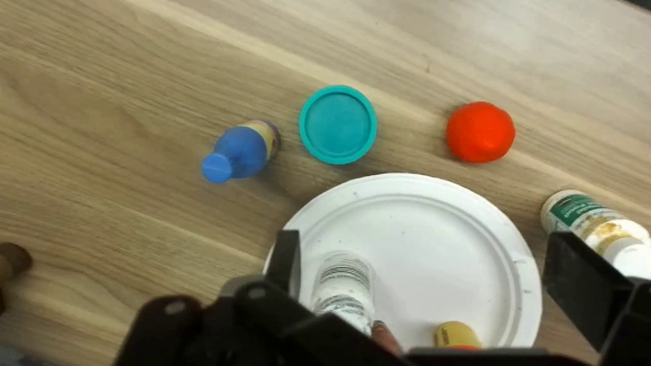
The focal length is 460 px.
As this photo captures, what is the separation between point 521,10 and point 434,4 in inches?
2.42

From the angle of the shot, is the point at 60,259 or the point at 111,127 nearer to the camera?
the point at 111,127

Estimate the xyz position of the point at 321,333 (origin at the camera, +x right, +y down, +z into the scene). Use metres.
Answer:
(-0.001, 0.030, 0.092)

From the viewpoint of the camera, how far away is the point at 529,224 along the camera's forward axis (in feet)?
1.169

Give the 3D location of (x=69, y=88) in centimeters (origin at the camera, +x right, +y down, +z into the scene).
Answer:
(-19.6, -7.2, 35.9)

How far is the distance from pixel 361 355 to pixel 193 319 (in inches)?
1.61

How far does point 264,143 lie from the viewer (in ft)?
0.985

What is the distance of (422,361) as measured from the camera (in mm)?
93

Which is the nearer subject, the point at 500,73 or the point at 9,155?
the point at 500,73

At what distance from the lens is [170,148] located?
36.4 centimetres

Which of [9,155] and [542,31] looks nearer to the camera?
[542,31]

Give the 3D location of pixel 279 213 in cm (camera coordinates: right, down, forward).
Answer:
(-3.7, 2.4, 37.0)

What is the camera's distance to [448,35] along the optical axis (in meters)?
0.329

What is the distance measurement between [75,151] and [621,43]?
41.8 cm

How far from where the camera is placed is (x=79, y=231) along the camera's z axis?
38.7cm

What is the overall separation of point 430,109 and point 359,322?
0.163 metres

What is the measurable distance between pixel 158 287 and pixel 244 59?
8.06 inches

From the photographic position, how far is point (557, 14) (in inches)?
12.63

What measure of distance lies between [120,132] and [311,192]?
15.6cm

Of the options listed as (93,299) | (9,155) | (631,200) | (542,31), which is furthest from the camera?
(93,299)

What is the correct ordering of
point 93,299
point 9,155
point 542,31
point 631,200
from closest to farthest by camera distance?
point 542,31 → point 631,200 → point 9,155 → point 93,299

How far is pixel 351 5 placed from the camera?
329mm

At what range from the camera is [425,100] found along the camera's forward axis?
0.341 metres
